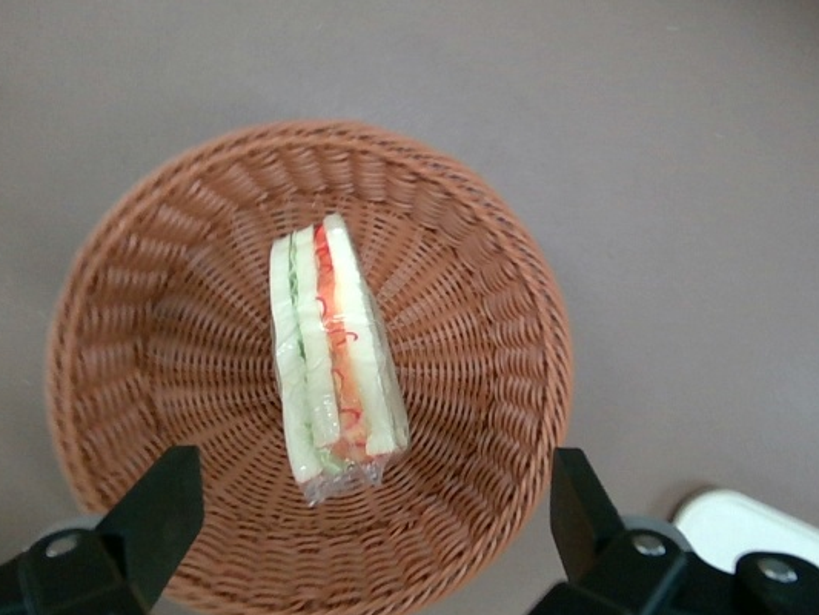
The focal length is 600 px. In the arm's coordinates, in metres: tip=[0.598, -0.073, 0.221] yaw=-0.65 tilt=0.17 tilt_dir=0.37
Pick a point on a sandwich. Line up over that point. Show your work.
Sandwich: at (334, 348)
Going straight down, the gripper lands at: (375, 371)
Offset right in the picture ≈ -0.020 m
Offset up in the picture ≈ 0.010 m
Picture right, in the arm's axes = (cos(yaw), sin(yaw)) = (cos(-0.65), sin(-0.65)) = (0.796, -0.605)
Picture up, in the arm's axes = (-sin(yaw), cos(yaw)) = (0.605, 0.796)
Move = offset right × picture right + offset up × picture up = -0.020 × (0.796, -0.605) + 0.010 × (0.605, 0.796) = (-0.010, 0.020) m
Target = tip + move = (0.598, -0.073) + (-0.010, 0.020) = (0.588, -0.053) m
Length of the move = √((-0.010)² + 0.020²) = 0.022 m
Lined up to begin with (within 0.02 m)? 0.022 ≥ 0.02, so no
